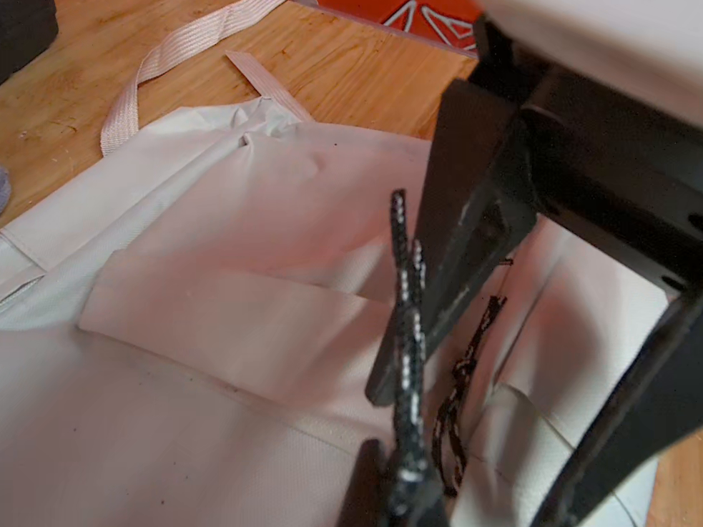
Q: Looking at this photo, what's the depth of the surface at (113, 338), in centimetres?
A: 25 cm
Q: Distance of the surface at (151, 99) from the lens, in centimetres?
A: 42 cm
Q: Which is farther from the spot the photo was taken from, the surface at (126, 239) or the surface at (117, 1)?
A: the surface at (117, 1)
Q: Need depth of the surface at (232, 66) from the camera. (Unit: centimetres)
A: 46 cm
Q: What is the Euclidean distance between the surface at (151, 99) and the surface at (141, 158), in centimetres?
A: 12 cm
Q: Find the distance between the surface at (82, 61) and the camera. (Unit: centimetres)
A: 45 cm
